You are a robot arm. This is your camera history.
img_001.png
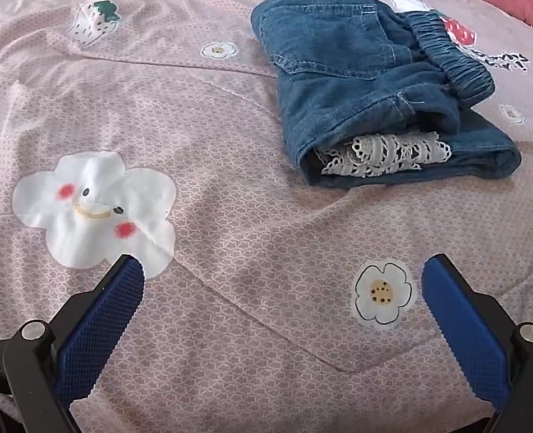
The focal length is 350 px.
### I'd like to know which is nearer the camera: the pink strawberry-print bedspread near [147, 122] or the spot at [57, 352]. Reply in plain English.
The spot at [57, 352].

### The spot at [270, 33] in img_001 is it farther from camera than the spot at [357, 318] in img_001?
yep

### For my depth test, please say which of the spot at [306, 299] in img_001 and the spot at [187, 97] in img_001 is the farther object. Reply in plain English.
The spot at [187, 97] in img_001 lies farther out.

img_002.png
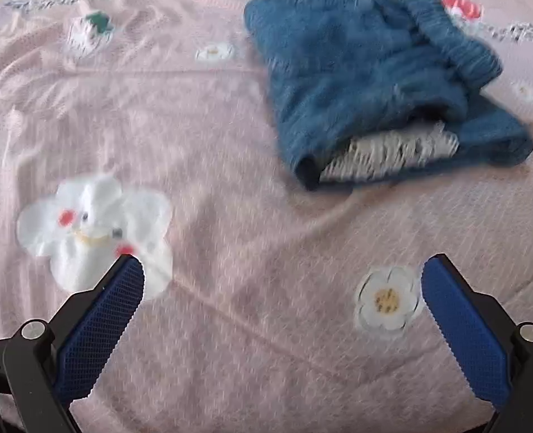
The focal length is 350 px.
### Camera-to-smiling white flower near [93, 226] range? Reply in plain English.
Looks like 16.9 cm.

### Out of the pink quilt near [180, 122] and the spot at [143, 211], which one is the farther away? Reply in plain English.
The pink quilt near [180, 122], I'd say.

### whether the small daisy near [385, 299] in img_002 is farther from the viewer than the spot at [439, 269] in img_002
yep

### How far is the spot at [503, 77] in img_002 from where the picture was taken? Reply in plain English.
27.0 cm, roughly.

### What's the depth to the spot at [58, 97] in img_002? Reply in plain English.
I'd say 23.1 cm.

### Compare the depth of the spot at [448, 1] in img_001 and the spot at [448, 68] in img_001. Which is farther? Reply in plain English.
the spot at [448, 1] in img_001

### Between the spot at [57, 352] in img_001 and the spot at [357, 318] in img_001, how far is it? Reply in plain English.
The distance is about 12.9 cm.

